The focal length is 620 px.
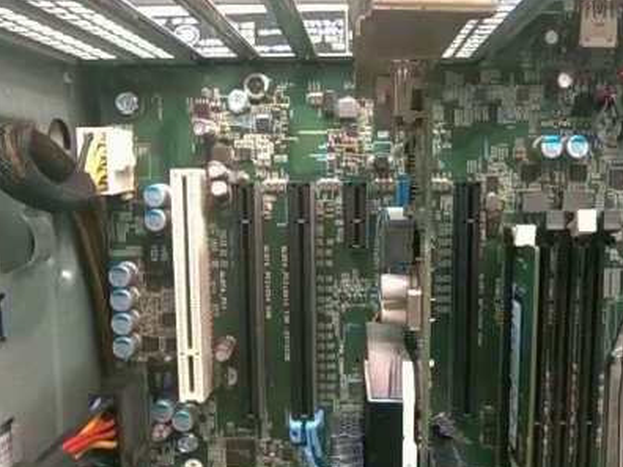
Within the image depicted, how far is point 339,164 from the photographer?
0.232m

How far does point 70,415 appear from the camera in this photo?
0.227 m

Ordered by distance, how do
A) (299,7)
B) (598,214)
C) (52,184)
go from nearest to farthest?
(299,7) → (52,184) → (598,214)

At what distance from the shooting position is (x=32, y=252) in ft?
0.666

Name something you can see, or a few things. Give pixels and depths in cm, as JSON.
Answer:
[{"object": "motherboard", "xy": [332, 126], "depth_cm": 23.1}]

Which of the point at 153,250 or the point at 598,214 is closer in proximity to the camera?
the point at 598,214

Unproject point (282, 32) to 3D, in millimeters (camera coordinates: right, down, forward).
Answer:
(-8, -59, 183)

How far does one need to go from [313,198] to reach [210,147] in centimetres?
4.4

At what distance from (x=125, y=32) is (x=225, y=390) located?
5.33 inches

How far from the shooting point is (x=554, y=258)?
8.78 inches

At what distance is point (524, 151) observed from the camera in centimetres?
22.4

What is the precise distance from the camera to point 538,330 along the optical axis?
22.7 cm

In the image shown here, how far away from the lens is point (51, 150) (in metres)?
0.199

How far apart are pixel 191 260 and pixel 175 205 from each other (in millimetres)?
20

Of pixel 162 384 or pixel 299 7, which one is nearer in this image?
pixel 299 7

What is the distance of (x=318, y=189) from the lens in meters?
0.234

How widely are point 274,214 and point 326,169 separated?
0.085 ft

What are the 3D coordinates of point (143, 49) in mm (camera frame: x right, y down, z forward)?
(-54, -60, 207)
